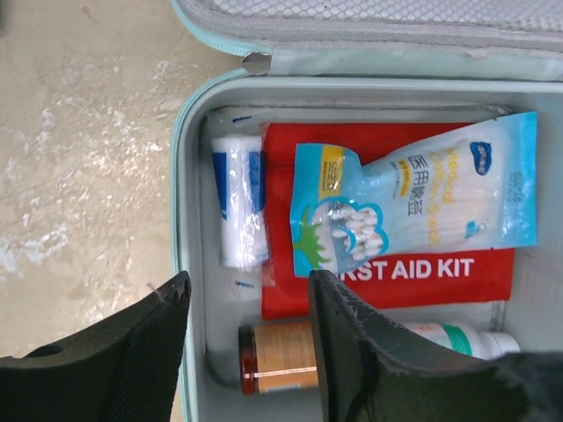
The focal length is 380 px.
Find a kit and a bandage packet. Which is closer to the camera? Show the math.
Kit: at (347, 61), depth ≈ 17.8 cm
Bandage packet: at (440, 198), depth ≈ 24.5 cm
Compare the depths: 17.8 < 24.5
Closer to the camera: kit
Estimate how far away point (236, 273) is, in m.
0.261
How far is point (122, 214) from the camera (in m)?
0.260
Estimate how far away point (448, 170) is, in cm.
23.8
